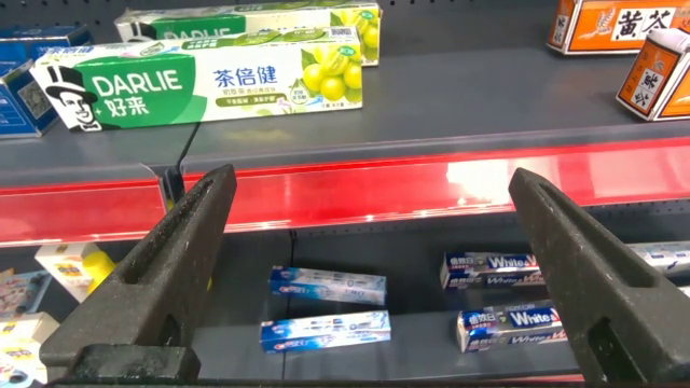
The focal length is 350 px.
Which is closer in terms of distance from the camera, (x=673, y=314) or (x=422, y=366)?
(x=673, y=314)

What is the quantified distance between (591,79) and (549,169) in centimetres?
12.0

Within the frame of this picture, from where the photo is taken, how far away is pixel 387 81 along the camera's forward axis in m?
0.300

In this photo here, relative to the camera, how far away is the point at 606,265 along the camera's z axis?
84 millimetres

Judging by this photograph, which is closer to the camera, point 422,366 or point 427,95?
point 427,95

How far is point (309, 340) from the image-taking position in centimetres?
54.7

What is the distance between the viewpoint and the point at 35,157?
0.773 ft

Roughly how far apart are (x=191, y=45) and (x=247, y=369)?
480mm

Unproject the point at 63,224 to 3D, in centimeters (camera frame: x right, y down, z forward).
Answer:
(-18.8, 1.9, 23.0)

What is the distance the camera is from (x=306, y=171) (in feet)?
0.722

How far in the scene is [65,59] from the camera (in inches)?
9.19

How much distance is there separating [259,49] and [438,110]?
0.429 feet

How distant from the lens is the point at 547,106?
0.255 m

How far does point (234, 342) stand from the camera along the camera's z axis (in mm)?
571

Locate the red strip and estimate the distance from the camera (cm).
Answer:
[432, 199], 23.1 cm

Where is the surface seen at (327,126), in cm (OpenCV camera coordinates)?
(-1.4, -4.9, 24.5)

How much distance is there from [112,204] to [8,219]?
6.9cm

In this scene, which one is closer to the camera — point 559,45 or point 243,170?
point 243,170
